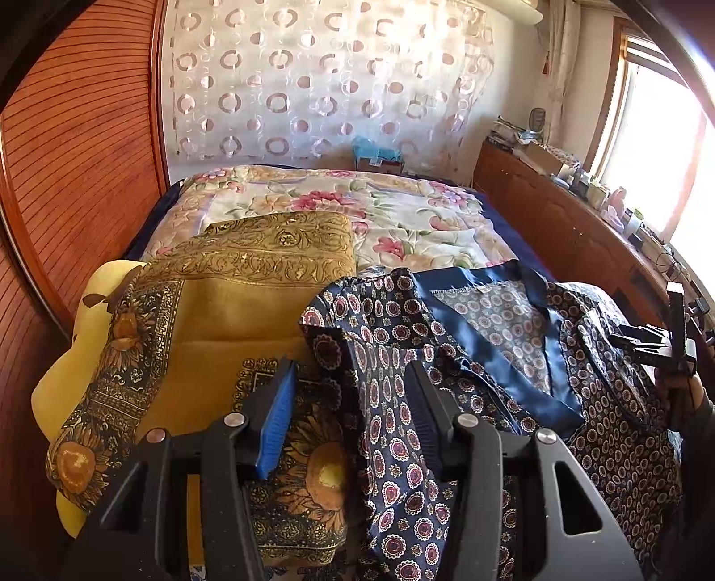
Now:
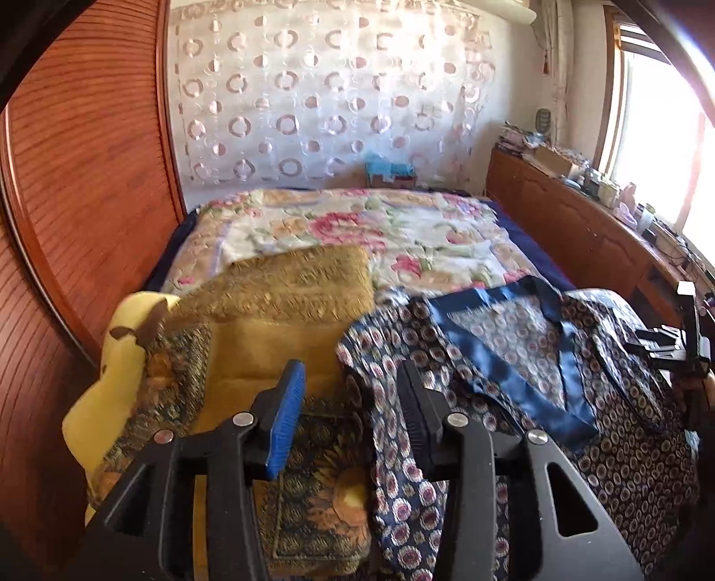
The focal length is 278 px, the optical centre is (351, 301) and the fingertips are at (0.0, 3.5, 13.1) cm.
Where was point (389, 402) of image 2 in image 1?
[369, 373]
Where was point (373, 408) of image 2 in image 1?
[354, 379]
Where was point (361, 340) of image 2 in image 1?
[336, 304]
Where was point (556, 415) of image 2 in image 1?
[541, 400]
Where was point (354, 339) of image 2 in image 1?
[329, 303]
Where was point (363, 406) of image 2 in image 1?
[340, 373]
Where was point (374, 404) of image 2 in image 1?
[354, 374]
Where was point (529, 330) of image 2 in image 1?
[515, 314]
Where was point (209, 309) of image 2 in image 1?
[181, 266]
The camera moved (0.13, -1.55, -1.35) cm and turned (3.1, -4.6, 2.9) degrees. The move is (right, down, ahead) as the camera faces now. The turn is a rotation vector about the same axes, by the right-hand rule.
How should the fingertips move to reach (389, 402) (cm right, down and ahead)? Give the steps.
Match in image 1: (369, 373)
Lens distortion: too large to triangulate
Depth by eye ≈ 15.7 cm
Right of the camera ≈ 2.3 cm
Down from the camera ≈ 6.1 cm
From the fingertips = (right, down, depth) − fingertips = (2.3, 6.1, 15.7) − (0.0, 3.5, 13.1) = (2.3, 2.6, 2.6) cm
Between the fingers? no
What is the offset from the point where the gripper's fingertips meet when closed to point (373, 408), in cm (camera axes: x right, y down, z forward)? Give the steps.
Match in image 1: (354, 379)
Lens distortion: too large to triangulate
Depth by eye ≈ 14.2 cm
Right of the camera ≈ 1.2 cm
Down from the camera ≈ 5.8 cm
From the fingertips = (right, down, depth) − fingertips = (1.2, 5.8, 14.2) − (0.0, 3.5, 13.1) = (1.2, 2.3, 1.1) cm
Between the fingers? no
